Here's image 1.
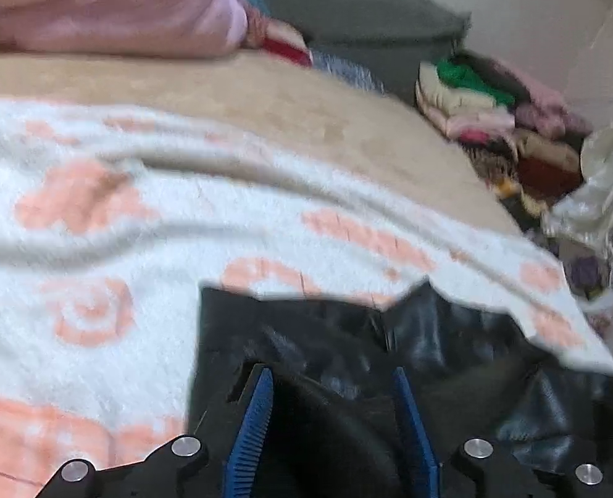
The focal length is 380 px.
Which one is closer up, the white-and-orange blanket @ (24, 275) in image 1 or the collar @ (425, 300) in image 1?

The white-and-orange blanket.

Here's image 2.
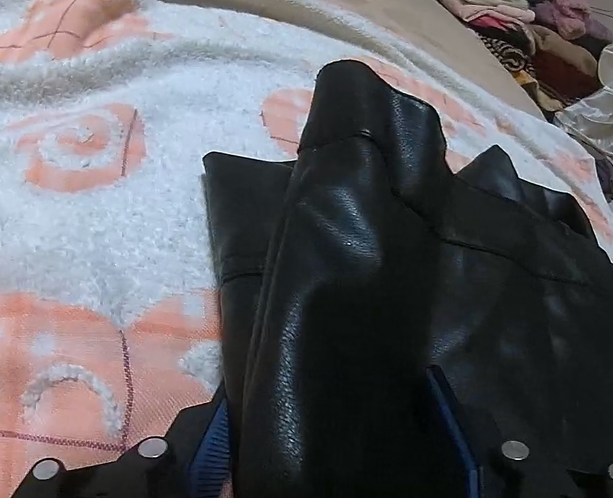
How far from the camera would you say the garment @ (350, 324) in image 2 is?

~10.5 centimetres.

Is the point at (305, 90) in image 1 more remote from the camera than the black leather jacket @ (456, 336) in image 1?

Yes.

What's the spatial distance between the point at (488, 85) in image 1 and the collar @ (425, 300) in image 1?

~149.5 centimetres.

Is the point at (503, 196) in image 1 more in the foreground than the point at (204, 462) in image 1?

No.

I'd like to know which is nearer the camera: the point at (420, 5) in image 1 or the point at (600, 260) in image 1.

The point at (600, 260) in image 1.

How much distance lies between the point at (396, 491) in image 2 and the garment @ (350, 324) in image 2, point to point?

~4.8 centimetres.

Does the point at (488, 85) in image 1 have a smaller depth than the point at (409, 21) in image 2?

No.

